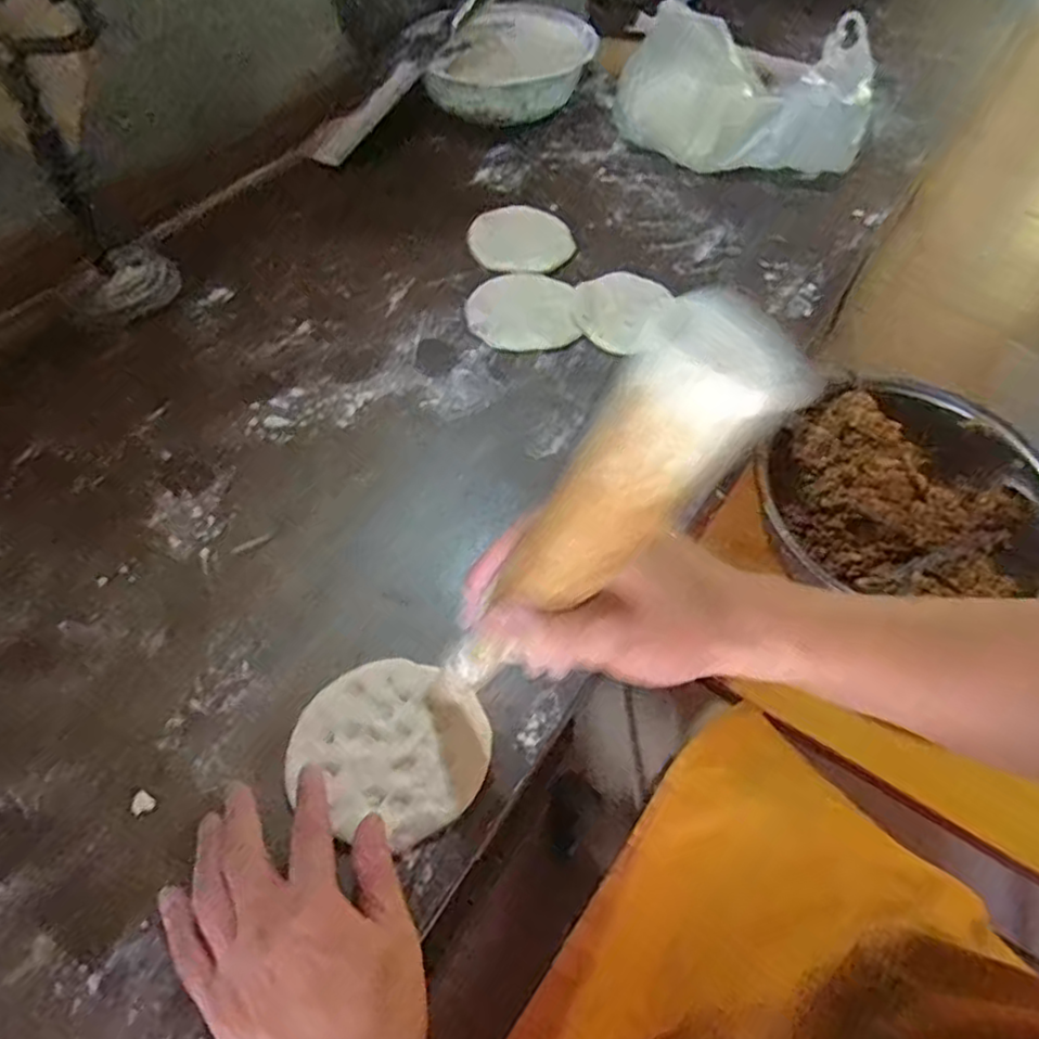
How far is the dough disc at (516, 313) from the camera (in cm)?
65.5
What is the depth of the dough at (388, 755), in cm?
42.1
